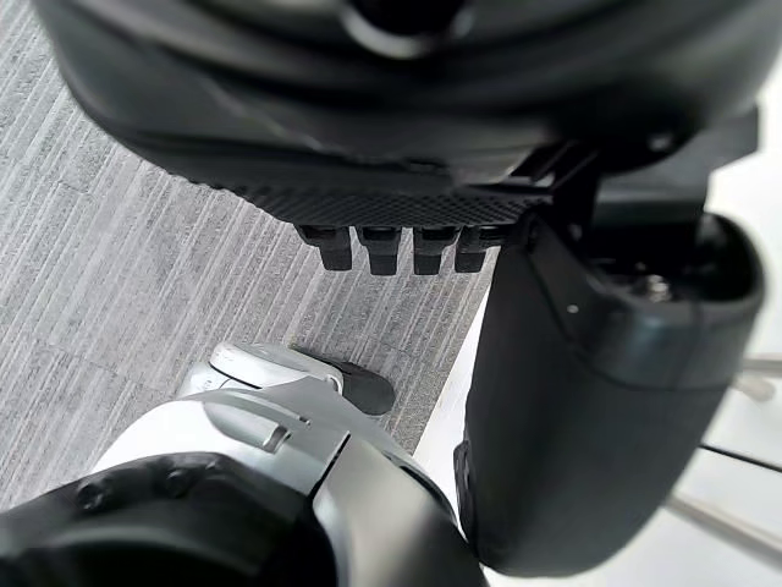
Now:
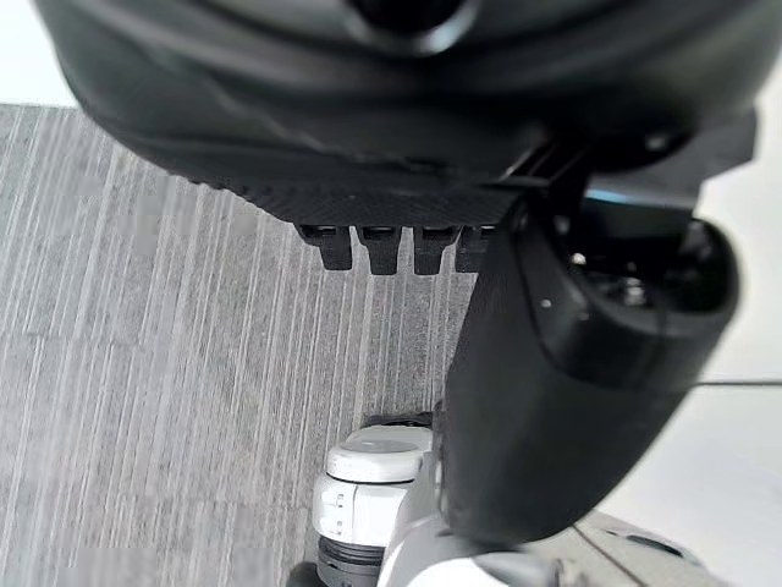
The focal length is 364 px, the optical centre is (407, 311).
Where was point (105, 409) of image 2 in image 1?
[33, 244]
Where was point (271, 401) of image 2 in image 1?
[203, 300]
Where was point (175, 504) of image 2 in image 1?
[74, 361]
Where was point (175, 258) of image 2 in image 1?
hidden
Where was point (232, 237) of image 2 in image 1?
hidden
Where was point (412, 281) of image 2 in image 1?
hidden
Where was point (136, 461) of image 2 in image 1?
[48, 307]
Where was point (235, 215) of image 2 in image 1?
hidden
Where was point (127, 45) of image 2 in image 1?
on the gripper
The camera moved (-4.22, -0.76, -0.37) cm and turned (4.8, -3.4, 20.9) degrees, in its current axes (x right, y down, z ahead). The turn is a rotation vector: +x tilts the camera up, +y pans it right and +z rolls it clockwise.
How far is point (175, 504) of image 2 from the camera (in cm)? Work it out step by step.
In image 1: (74, 361)
Lens distortion: small
Corrected for the turn = (74, 361) rotated by (-4.8, 3.4, -20.9) degrees = (146, 499)
Disparity in x = 146 - 175 = -29 px
Pixels from centre = 146 - 407 = -261 px
Depth = (focal length * move right - pixels from centre * move ahead) / disparity = (364 * (-4.22) - (-261) * (-0.37)) / (-29) = (-1536.08 - 96.57) / (-29) = -1632.65 / (-29) = 56.3 cm
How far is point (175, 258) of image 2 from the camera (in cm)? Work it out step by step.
In image 1: hidden, so can't triangulate
Depth: about 60.8 cm
